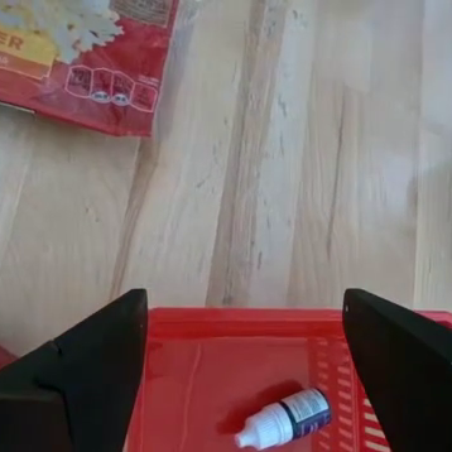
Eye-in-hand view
From the hand's current position, the small bottle located at <294, 417> is to the right.
The TCP, moving up or down in the tool frame to center on the small bottle located at <294, 417>, needs to go 3.6 inches down.
The small bottle located at <294, 417> lies ahead of the gripper tips, along the gripper axis, by 2.1 inches.
The up/down offset of the red basket located at <232, 359> from the tool axis, in the tool frame, is 2.9 inches down.
